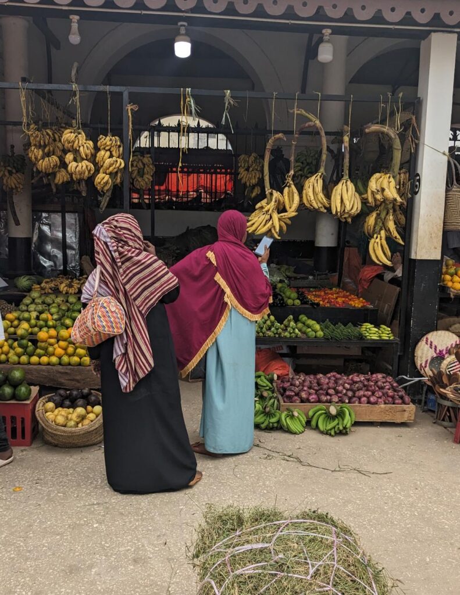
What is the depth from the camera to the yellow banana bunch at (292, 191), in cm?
543.8
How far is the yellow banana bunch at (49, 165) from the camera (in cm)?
649.6
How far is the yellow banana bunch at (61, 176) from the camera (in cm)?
671.5
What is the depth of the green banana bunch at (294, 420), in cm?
466.0
